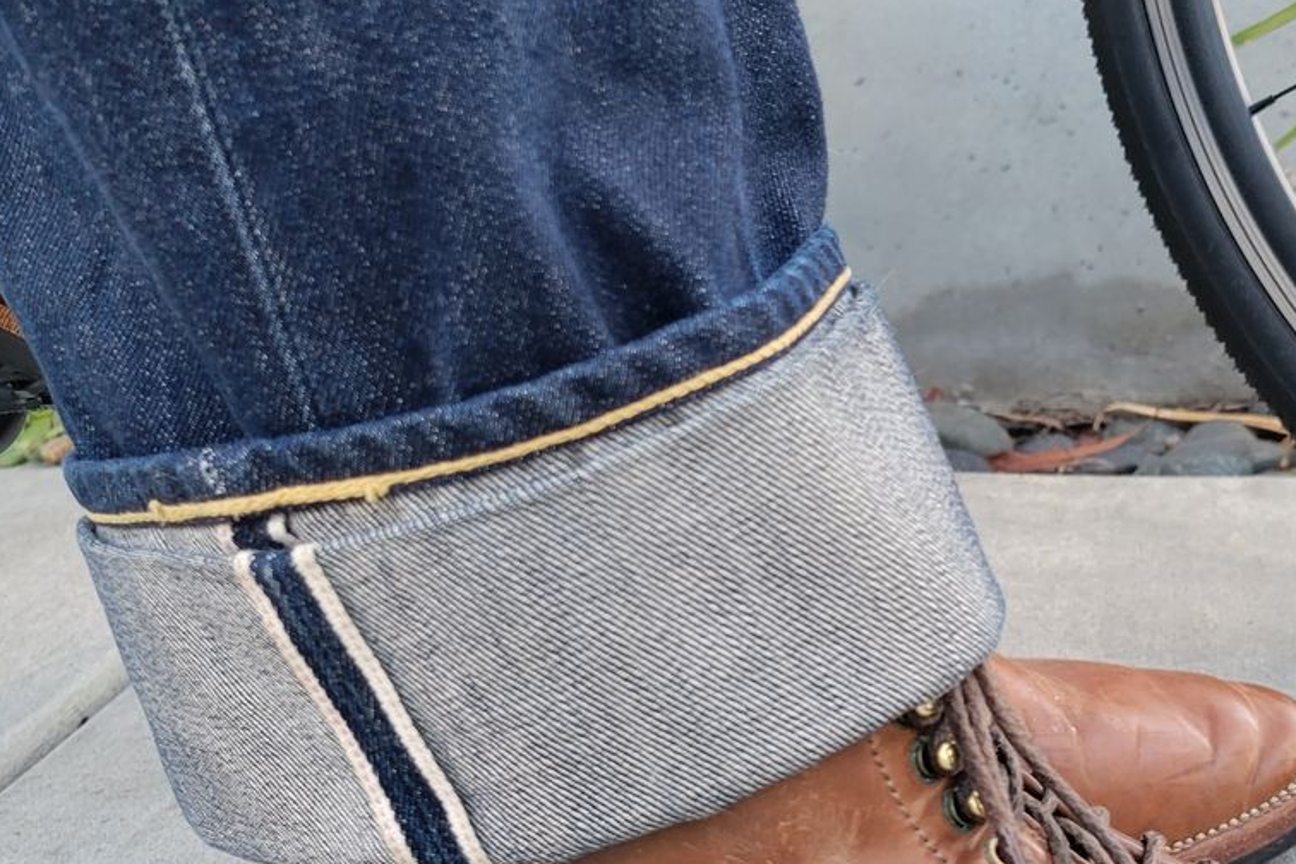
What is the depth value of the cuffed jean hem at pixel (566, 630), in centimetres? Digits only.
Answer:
45.7
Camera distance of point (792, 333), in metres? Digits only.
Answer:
0.472
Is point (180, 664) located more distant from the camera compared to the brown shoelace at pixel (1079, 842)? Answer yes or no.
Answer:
no
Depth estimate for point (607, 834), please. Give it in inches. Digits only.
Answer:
18.7
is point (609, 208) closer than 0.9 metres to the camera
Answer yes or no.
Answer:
yes
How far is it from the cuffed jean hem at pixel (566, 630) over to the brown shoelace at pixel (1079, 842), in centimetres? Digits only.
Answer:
13.1
